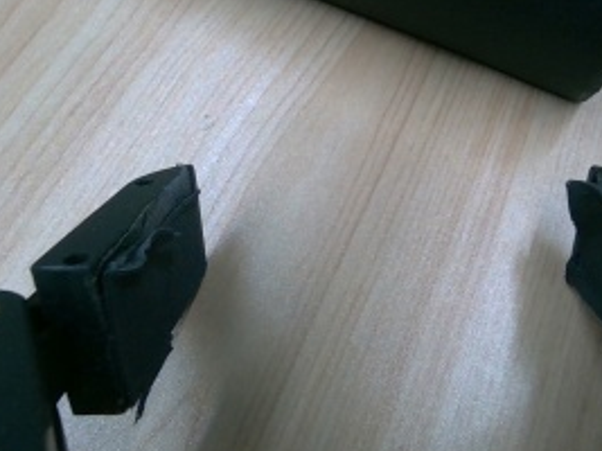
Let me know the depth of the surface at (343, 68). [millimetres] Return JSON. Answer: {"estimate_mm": 122}
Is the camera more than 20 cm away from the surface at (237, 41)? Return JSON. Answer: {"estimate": false}
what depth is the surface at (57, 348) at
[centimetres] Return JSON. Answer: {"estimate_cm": 6.8}
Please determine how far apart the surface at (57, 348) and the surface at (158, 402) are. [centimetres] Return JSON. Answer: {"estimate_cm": 3.2}
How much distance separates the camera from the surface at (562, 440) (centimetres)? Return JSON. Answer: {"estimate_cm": 8.5}
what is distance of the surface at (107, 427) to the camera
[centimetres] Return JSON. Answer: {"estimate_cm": 9.4}
